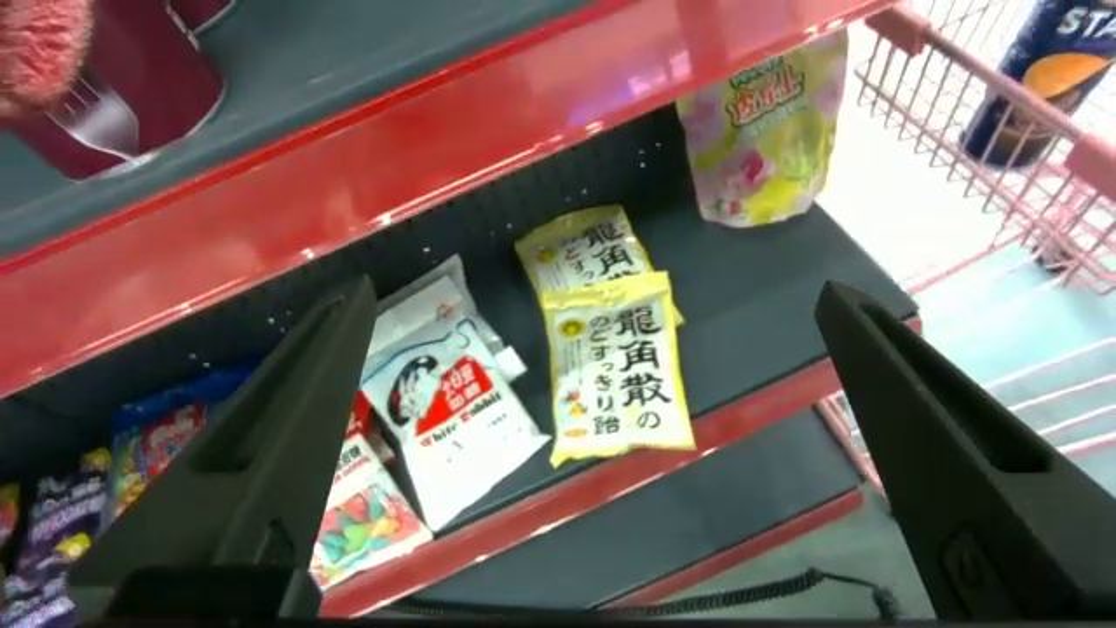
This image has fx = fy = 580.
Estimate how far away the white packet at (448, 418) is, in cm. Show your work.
Physical span: about 17.6 cm
Edges: (398, 340), (491, 486)
Span in the image = sqrt((491 - 398)^2 + (486 - 340)^2) = 173 px
Distance = focal length * physical span / span in the image = 580 * 17.6 / 173 = 59.0 cm
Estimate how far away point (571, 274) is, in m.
0.637
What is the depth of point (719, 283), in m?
0.618
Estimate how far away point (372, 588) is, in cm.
54.2
